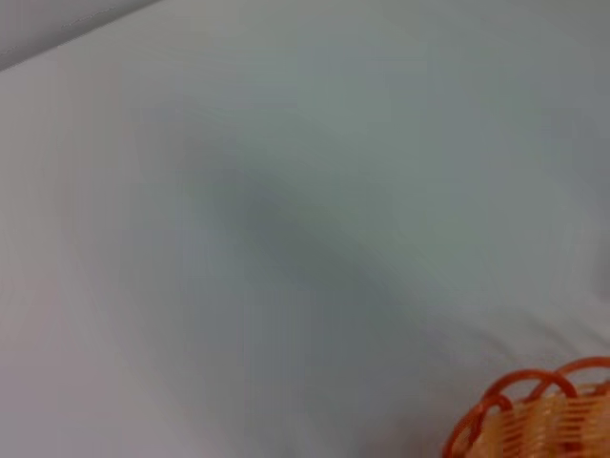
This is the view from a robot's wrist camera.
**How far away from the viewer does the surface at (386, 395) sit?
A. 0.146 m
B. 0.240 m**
B

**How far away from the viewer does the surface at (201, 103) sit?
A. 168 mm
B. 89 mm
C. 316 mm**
C

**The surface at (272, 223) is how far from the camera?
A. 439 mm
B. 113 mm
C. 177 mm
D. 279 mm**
D

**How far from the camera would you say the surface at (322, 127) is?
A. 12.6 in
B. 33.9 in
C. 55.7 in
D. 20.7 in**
A

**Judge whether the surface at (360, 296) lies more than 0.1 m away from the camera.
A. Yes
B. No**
A

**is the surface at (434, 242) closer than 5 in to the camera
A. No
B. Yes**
A

